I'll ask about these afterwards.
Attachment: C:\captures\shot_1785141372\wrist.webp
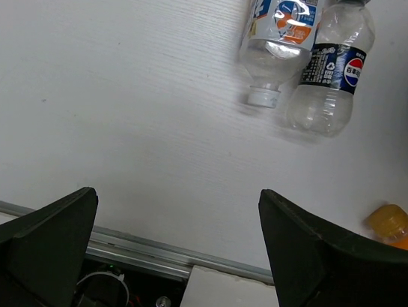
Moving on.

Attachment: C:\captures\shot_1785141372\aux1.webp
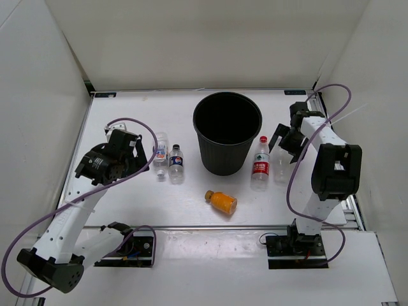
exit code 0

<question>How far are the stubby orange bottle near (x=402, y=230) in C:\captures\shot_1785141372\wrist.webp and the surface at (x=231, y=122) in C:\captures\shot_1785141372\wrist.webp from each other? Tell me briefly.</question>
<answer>Close to 23.0 cm.</answer>
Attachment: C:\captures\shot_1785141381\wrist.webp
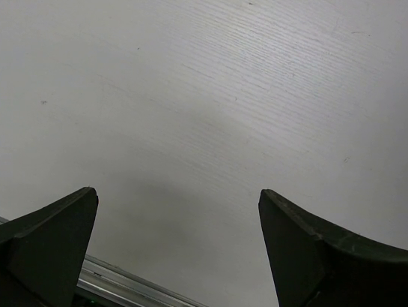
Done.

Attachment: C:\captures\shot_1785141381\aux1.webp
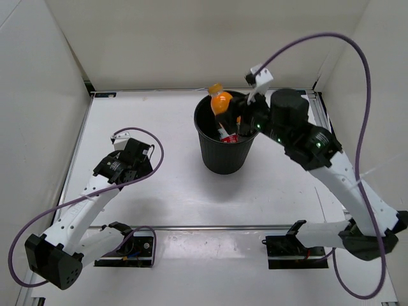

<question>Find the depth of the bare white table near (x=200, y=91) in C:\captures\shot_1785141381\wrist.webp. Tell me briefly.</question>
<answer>Close to 28.3 cm.</answer>
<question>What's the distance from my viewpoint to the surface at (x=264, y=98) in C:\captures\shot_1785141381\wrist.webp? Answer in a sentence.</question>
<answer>It's 28.4 cm away.</answer>
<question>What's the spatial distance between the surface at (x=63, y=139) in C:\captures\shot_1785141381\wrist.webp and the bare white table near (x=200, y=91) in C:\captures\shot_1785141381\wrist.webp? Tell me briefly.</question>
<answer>approx 14.5 cm</answer>
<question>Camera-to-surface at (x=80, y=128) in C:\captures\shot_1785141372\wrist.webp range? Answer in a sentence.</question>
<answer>The camera is 33.5 cm from the surface at (x=80, y=128) in C:\captures\shot_1785141372\wrist.webp.</answer>
